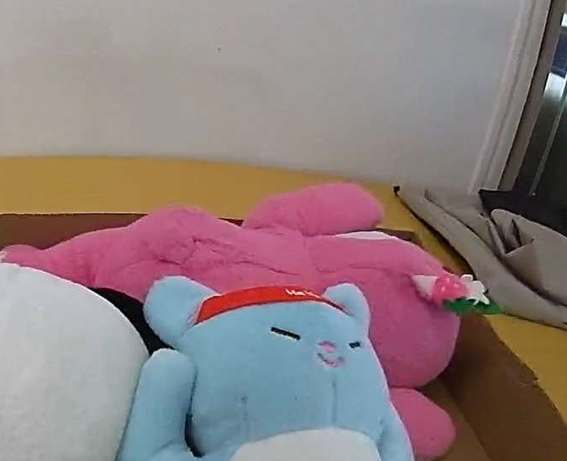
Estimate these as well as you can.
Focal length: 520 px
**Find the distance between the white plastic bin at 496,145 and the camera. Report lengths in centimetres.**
Not in the image.

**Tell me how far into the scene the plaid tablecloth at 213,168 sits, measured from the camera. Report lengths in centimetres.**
Not found.

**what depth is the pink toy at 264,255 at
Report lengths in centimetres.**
35.9

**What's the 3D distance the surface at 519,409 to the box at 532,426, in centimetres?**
2.0

